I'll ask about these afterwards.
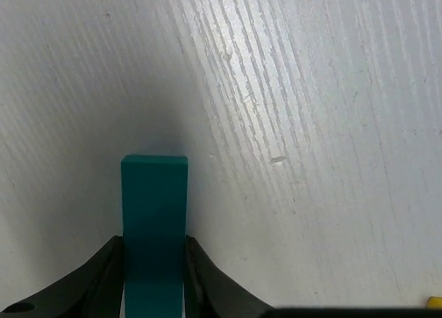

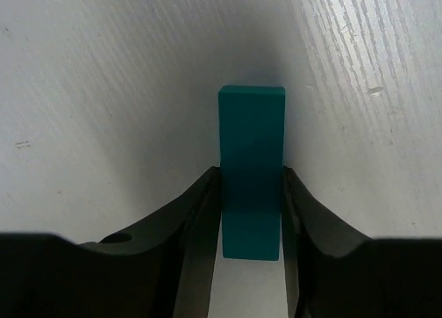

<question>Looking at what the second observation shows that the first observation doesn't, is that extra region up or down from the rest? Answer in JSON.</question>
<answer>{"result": "down"}</answer>
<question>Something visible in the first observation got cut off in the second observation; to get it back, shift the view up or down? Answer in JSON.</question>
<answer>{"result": "up"}</answer>
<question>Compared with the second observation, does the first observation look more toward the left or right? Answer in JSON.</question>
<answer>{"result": "right"}</answer>
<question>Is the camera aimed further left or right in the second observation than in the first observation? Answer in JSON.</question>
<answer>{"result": "left"}</answer>
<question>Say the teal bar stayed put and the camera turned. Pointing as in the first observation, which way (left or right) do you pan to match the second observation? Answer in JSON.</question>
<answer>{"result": "left"}</answer>
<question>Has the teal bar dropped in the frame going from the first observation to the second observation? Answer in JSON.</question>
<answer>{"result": "no"}</answer>
